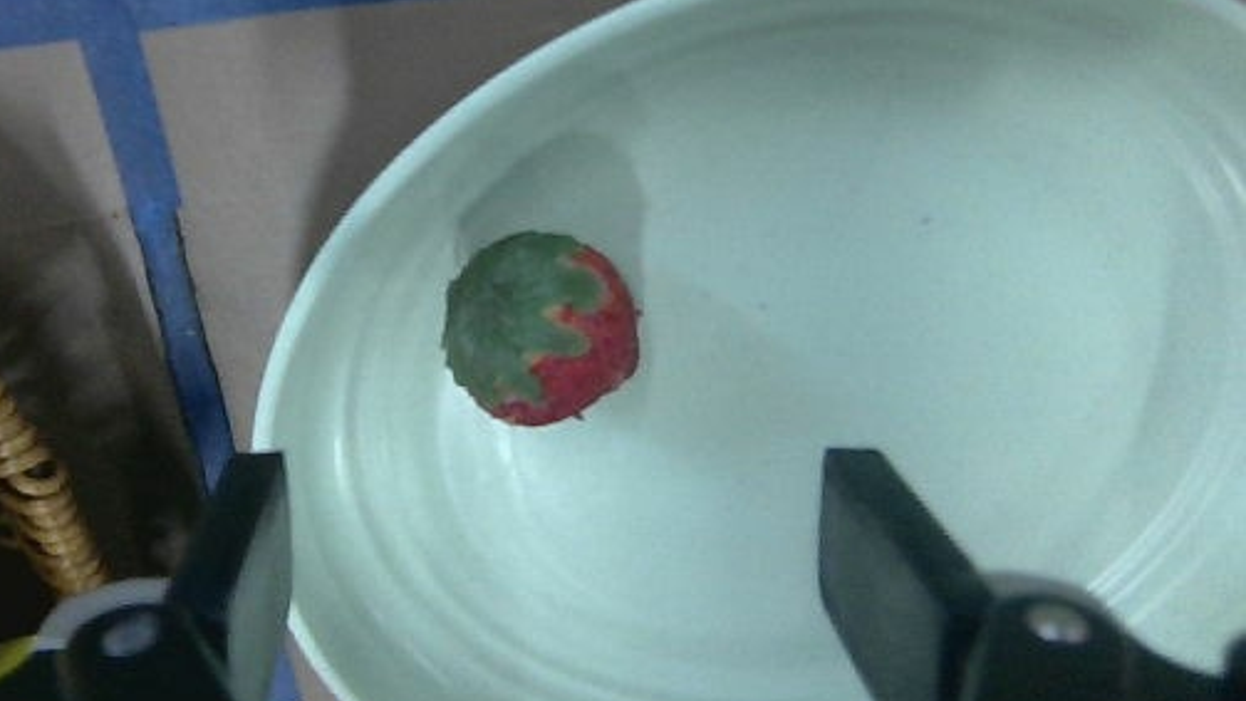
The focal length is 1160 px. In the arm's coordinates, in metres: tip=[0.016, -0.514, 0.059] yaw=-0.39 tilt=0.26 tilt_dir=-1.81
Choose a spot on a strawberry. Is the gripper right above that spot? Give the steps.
Strawberry: at (538, 330)
Going straight down, the gripper lands at: (544, 402)
Gap right in the image ~ 0.000 m
Gap up in the image ~ 0.012 m
Image right, in the arm's axes = (cos(yaw), sin(yaw)) = (cos(-0.39), sin(-0.39)) = (0.925, -0.380)
Image up, in the arm's axes = (-sin(yaw), cos(yaw)) = (0.380, 0.925)
Move = gap right * image right + gap up * image up = 0.000 * (0.925, -0.380) + 0.012 * (0.380, 0.925) = (0.005, 0.011) m
Goal = tip + move = (0.016, -0.514) + (0.005, 0.011) = (0.021, -0.503) m
Distance to move = sqrt(0.005**2 + 0.011**2) = 0.012 m
Lined up (within 0.02 m)? 0.012 < 0.02, so yes
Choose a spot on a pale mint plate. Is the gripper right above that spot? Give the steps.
Pale mint plate: at (912, 194)
Going straight down, the gripper lands at: (544, 402)
Gap right in the image ~ 0.062 m
Gap up in the image ~ 0.022 m
Image right, in the arm's axes = (cos(yaw), sin(yaw)) = (cos(-0.39), sin(-0.39)) = (0.925, -0.380)
Image up, in the arm's axes = (-sin(yaw), cos(yaw)) = (0.380, 0.925)
Move = gap right * image right + gap up * image up = 0.062 * (0.925, -0.380) + 0.022 * (0.380, 0.925) = (0.066, -0.003) m
Goal = tip + move = (0.016, -0.514) + (0.066, -0.003) = (0.082, -0.517) m
Distance to move = sqrt(0.066**2 + (-0.003)**2) = 0.066 m
Lined up (within 0.02 m)? 0.066 >= 0.02, so no
